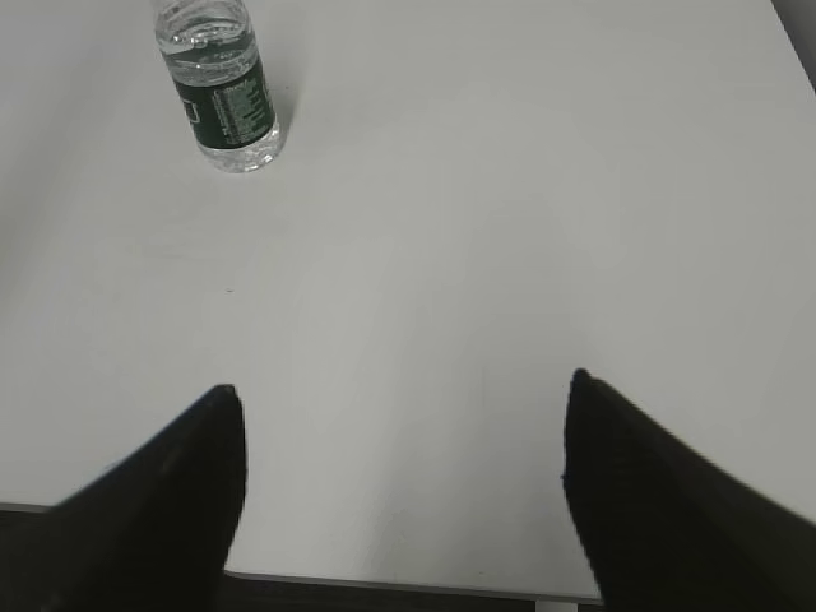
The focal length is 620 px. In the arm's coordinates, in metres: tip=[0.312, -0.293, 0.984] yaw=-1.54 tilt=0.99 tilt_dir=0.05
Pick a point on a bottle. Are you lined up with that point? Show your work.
Bottle: at (221, 88)
Spot straight below the gripper: (410, 577)
Offset right in the image ≈ -0.116 m
Offset up in the image ≈ 0.284 m
Image right, in the arm's axes = (cos(yaw), sin(yaw)) = (cos(-1.54), sin(-1.54)) = (0.031, -1.000)
Image up, in the arm's axes = (-sin(yaw), cos(yaw)) = (1.000, 0.031)
Move = offset right * image right + offset up * image up = -0.116 * (0.031, -1.000) + 0.284 * (1.000, 0.031) = (0.280, 0.125) m
New position = tip + move = (0.312, -0.293) + (0.280, 0.125) = (0.592, -0.168) m
Distance to move = sqrt(0.280^2 + 0.125^2) = 0.307 m
Lined up (within 0.02 m)? 0.307 >= 0.02, so no
